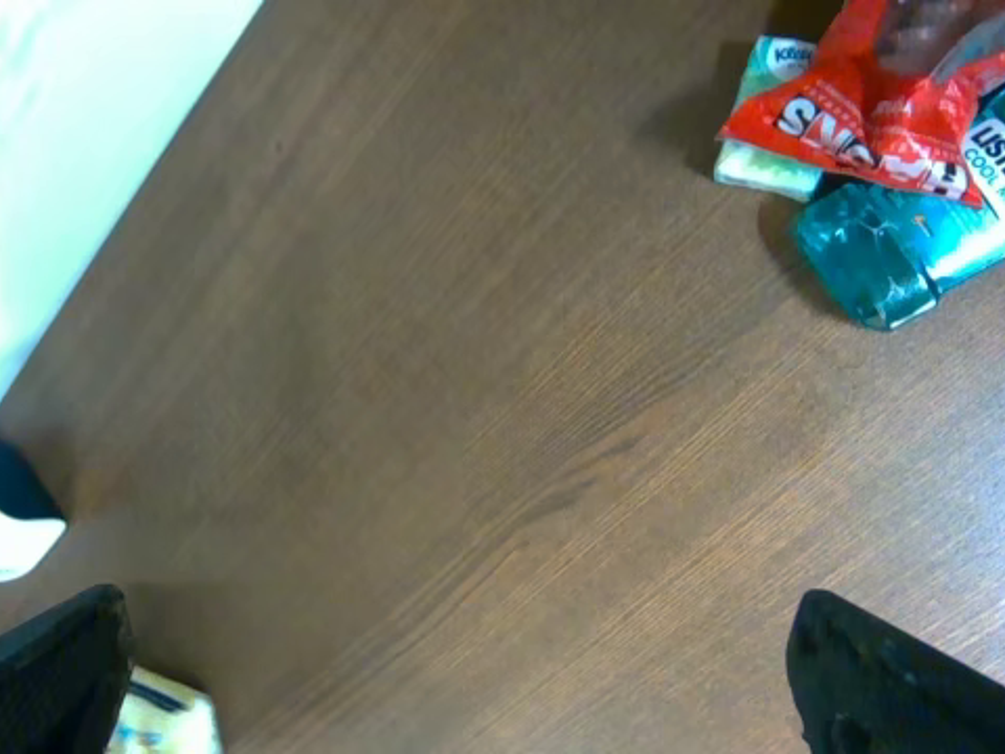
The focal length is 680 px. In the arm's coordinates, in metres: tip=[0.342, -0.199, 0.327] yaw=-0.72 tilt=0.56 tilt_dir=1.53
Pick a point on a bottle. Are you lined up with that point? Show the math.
Bottle: at (897, 244)
Where the gripper would land: (667, 434)
Error right in the picture ≈ 0.111 m
Error up in the picture ≈ 0.100 m
Picture right, in the arm's axes = (cos(yaw), sin(yaw)) = (cos(-0.72), sin(-0.72)) = (0.752, -0.659)
Picture up, in the arm's axes = (-sin(yaw), cos(yaw)) = (0.659, 0.752)
Move = error right × picture right + error up × picture up = 0.111 × (0.752, -0.659) + 0.100 × (0.659, 0.752) = (0.149, 0.002) m
Goal = tip + move = (0.342, -0.199) + (0.149, 0.002) = (0.491, -0.197) m
Distance to move = √(0.149² + 0.002²) = 0.149 m
Lined up (within 0.02 m)? 0.149 ≥ 0.02, so no
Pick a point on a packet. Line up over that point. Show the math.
Packet: at (869, 116)
Where the gripper would land: (667, 434)
Error right in the picture ≈ 0.096 m
Error up in the picture ≈ 0.159 m
Picture right, in the arm's axes = (cos(yaw), sin(yaw)) = (cos(-0.72), sin(-0.72)) = (0.752, -0.659)
Picture up, in the arm's axes = (-sin(yaw), cos(yaw)) = (0.659, 0.752)
Move = error right × picture right + error up × picture up = 0.096 × (0.752, -0.659) + 0.159 × (0.659, 0.752) = (0.177, 0.056) m
Goal = tip + move = (0.342, -0.199) + (0.177, 0.056) = (0.519, -0.143) m
Distance to move = √(0.177² + 0.056²) = 0.186 m
Already lined up (within 0.02 m)? 0.186 ≥ 0.02, so no
